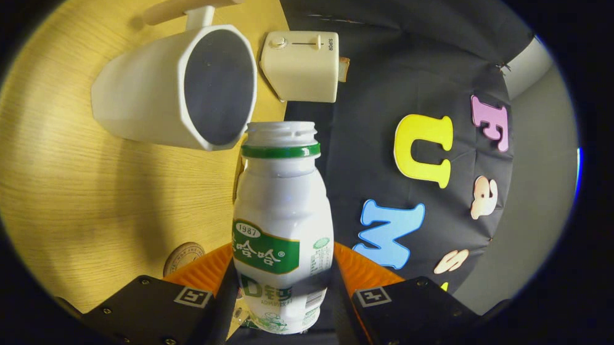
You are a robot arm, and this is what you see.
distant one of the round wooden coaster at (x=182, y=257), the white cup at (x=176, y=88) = The round wooden coaster.
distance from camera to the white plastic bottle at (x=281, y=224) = 0.085 metres.
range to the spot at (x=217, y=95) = 0.132 metres.
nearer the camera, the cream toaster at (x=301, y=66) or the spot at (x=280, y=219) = The spot at (x=280, y=219).
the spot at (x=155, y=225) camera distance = 0.169 metres.
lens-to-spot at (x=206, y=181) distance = 0.275 metres.
